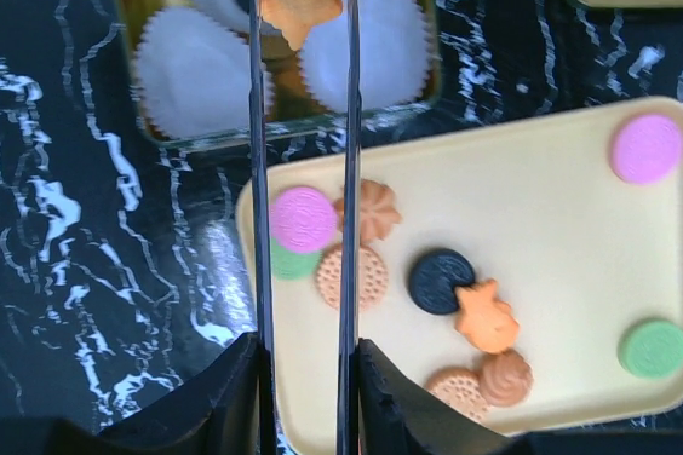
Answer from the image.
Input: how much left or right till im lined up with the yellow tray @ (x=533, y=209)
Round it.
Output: Roughly 15cm to the right.
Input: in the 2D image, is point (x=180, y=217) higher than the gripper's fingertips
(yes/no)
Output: Yes.
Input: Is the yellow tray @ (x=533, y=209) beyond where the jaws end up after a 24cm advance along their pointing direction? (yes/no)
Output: No.
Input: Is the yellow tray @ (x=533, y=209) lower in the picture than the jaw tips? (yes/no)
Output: No.
